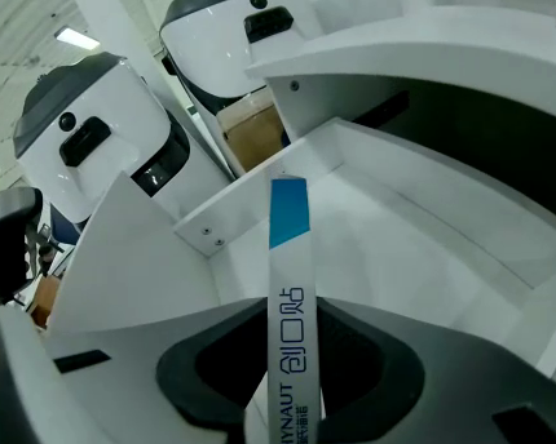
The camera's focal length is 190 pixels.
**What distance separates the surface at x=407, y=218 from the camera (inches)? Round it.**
8 inches.

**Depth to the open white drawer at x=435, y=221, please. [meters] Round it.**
0.19 meters.

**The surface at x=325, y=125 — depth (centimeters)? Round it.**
27 centimeters.

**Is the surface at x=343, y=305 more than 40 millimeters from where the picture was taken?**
Yes.

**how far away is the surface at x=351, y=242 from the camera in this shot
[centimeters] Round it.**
23 centimeters.

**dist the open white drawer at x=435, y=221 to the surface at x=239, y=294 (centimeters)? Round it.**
26 centimeters.

